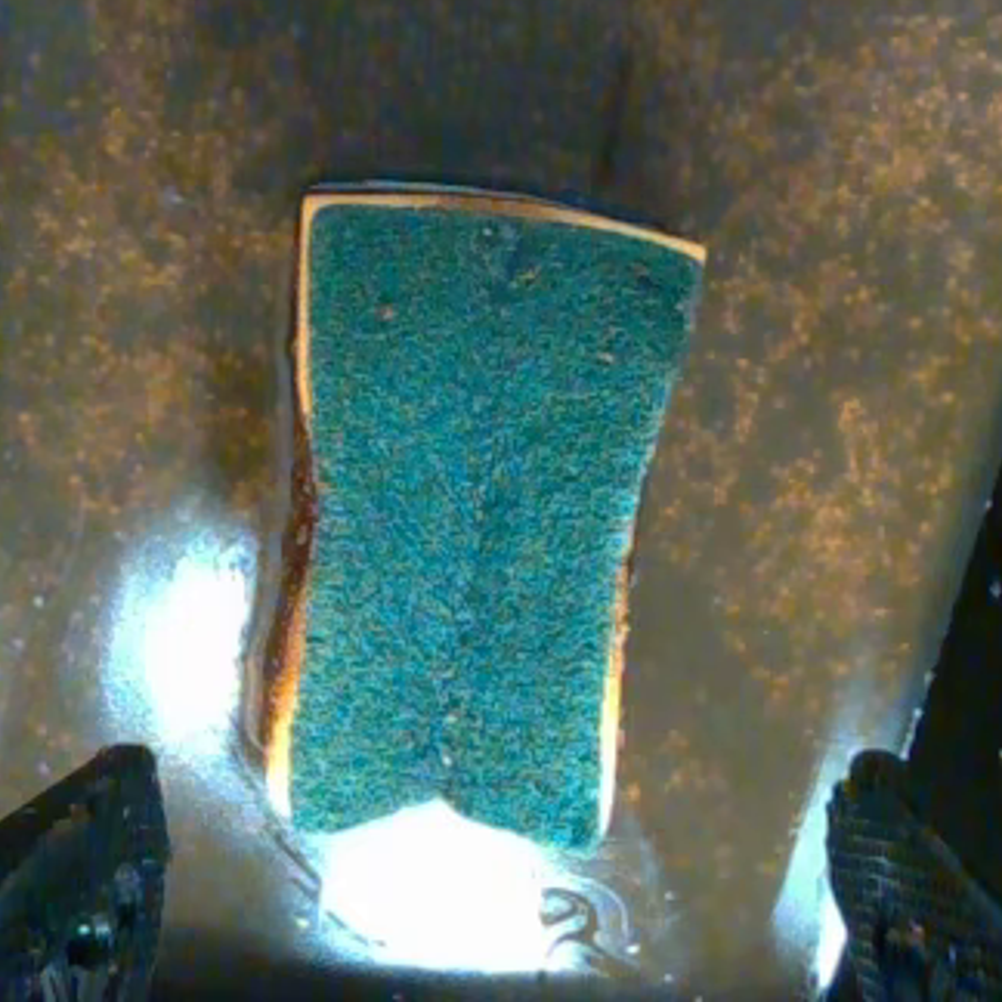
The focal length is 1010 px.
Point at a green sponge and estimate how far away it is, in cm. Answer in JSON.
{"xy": [490, 508], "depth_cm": 13.3}
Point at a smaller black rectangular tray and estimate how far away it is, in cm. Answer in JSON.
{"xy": [60, 258], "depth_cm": 14.8}
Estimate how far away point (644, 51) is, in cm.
15.0
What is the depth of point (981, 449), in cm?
17.0
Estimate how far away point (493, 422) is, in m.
0.130
